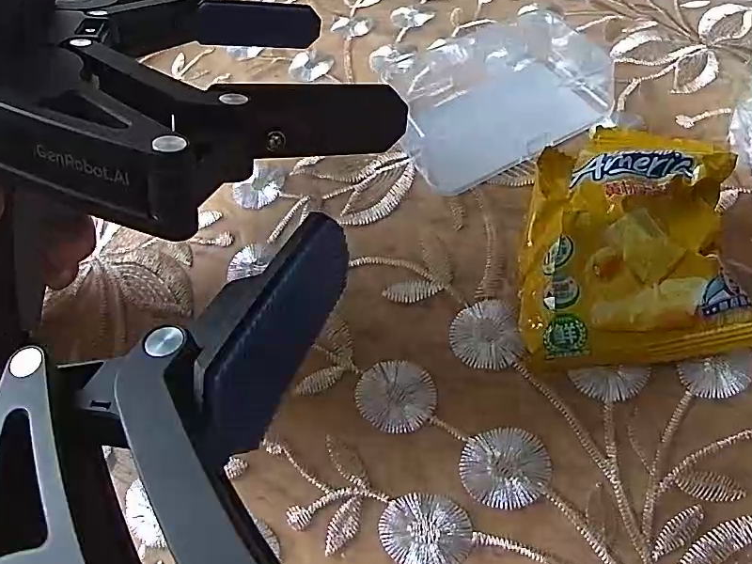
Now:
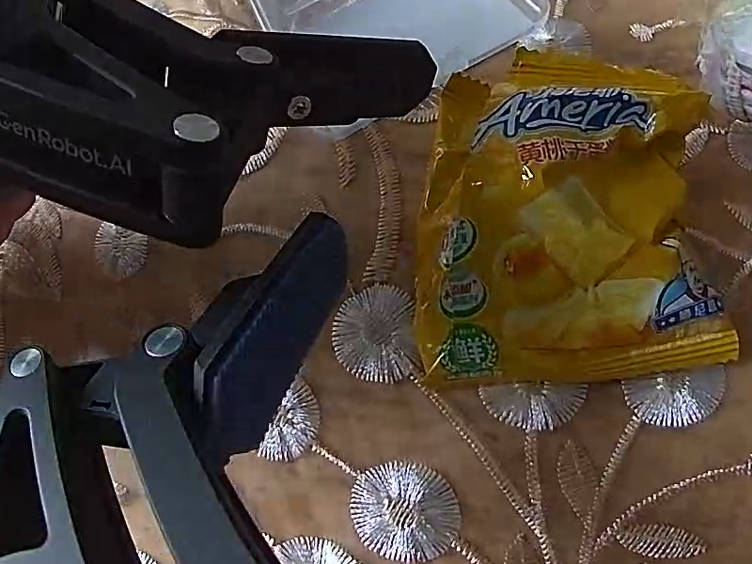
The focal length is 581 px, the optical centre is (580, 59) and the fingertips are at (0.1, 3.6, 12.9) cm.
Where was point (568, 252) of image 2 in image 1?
[639, 258]
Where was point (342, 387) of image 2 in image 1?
[457, 374]
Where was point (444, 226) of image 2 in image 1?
[547, 246]
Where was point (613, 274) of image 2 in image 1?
[671, 274]
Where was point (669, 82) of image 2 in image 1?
[708, 146]
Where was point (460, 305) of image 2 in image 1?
[560, 300]
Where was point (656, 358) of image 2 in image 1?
[703, 341]
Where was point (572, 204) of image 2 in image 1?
[642, 224]
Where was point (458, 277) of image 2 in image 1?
[559, 279]
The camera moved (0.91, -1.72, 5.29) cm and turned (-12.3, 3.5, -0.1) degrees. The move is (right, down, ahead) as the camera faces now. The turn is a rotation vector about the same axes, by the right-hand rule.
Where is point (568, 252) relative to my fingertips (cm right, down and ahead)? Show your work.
In image 1: (639, 258)
Lens distortion: small
With the camera's turn undone = (639, 258) rotated by (12.3, -3.5, 0.1) degrees = (601, 126)
Parallax in y = 126 - 252 = -126 px
Pixels from centre = 126 - 59 = 67 px
Depth = (focal length × move down - pixels from centre × move ahead) / parallax = (581 × (-1.72) - 67 × 5.29) / (-126) = (-999.32 - 354.43) / (-126) = -1353.75 / (-126) = 10.7 cm
Right of the camera = (x - centre x) × depth / focal length = (568 - 580) × 10.7 / 581 = -0.2 cm
Down from the camera = (y - centre y) × depth / focal length = (252 - 59) × 10.7 / 581 = 3.6 cm
From the fingertips = (right, down, depth) - fingertips = (-0.2, 3.6, 10.7) - (0.1, 3.6, 12.9) = (-0.3, 0.0, -2.2) cm
Is that point where the fingertips would close? yes
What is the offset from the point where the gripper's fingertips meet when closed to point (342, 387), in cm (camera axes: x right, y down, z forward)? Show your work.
In image 1: (457, 374)
Lens distortion: too large to triangulate
Depth by eye ≈ 11.0 cm
Right of the camera ≈ -5.5 cm
Down from the camera ≈ 7.6 cm
From the fingertips = (right, down, depth) - fingertips = (-5.5, 7.6, 11.0) - (0.1, 3.6, 12.9) = (-5.6, 4.0, -1.9) cm
Is that point where the fingertips would close? no
